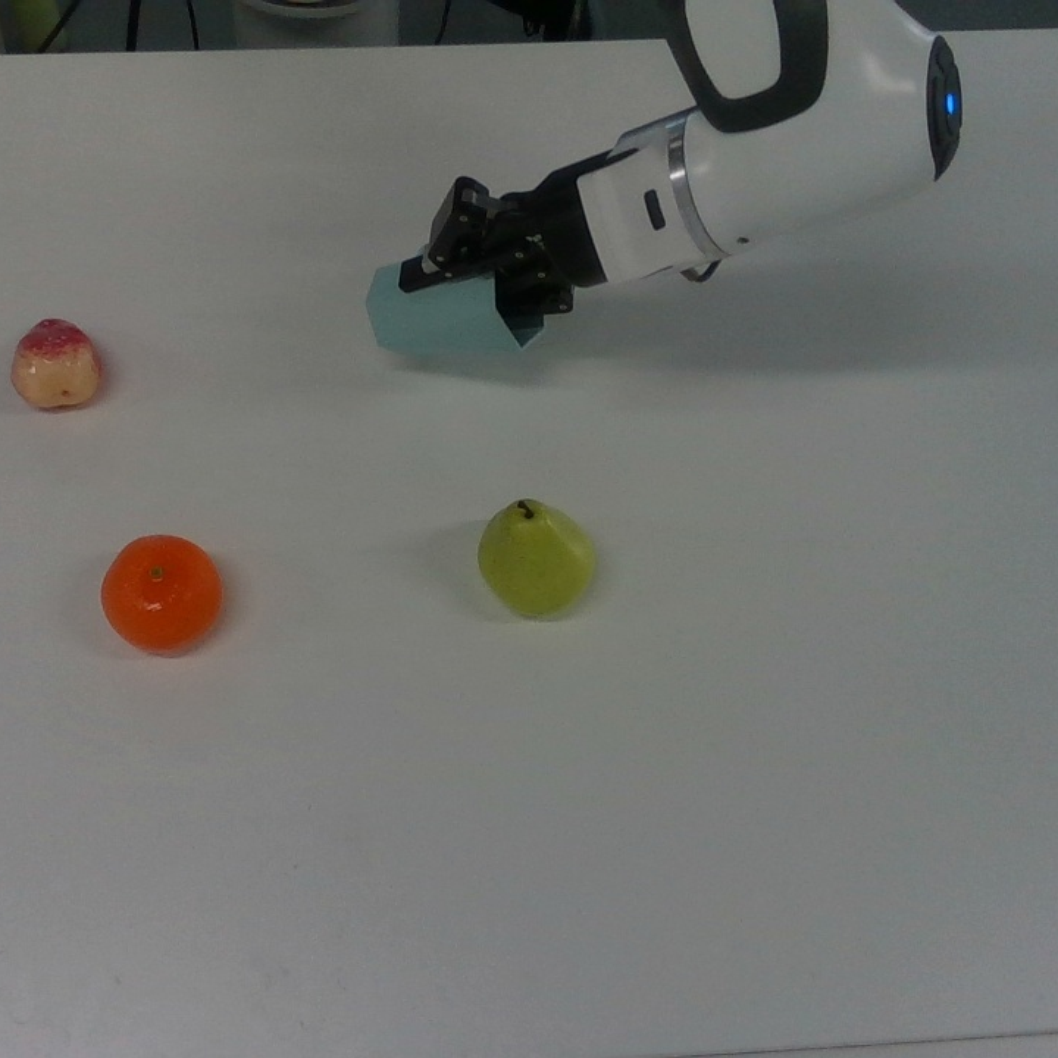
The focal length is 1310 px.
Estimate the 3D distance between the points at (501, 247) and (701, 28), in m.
0.192
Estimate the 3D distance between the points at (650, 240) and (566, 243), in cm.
7.6
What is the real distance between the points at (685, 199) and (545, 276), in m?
0.130
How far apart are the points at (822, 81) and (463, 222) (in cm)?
22.9
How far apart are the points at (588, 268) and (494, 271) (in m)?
0.087
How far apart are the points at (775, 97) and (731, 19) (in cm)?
4.5
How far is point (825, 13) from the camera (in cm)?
65.9
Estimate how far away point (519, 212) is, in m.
0.798
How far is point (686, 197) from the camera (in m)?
0.726
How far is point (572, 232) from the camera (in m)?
0.778
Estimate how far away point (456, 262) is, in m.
0.848
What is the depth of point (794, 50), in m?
0.659
